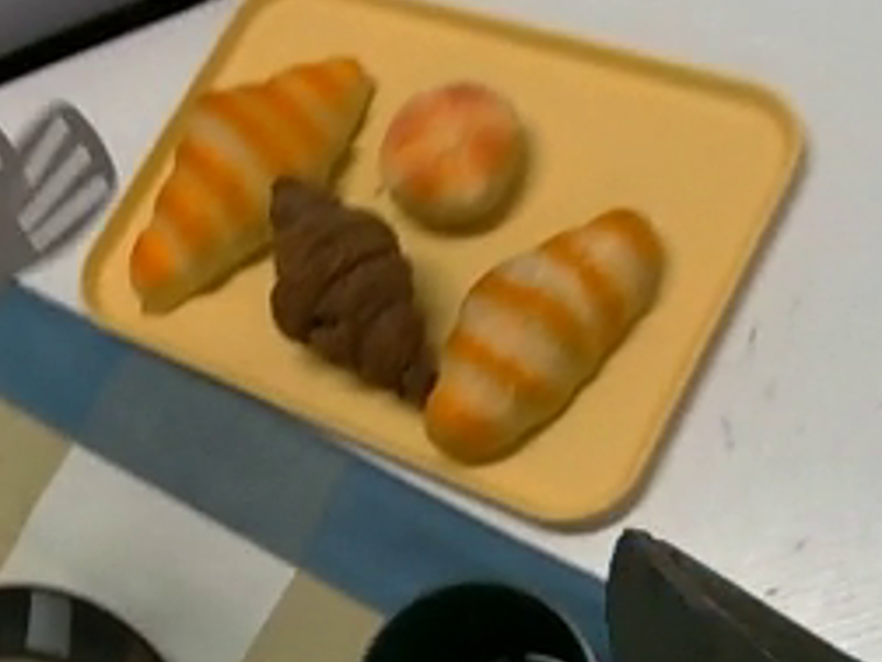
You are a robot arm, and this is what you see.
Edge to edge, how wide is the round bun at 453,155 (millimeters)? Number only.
67

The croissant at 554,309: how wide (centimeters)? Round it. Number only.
6

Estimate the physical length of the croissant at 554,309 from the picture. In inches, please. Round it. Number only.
5

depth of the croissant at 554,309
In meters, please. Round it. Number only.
0.57

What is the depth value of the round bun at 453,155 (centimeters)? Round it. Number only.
62

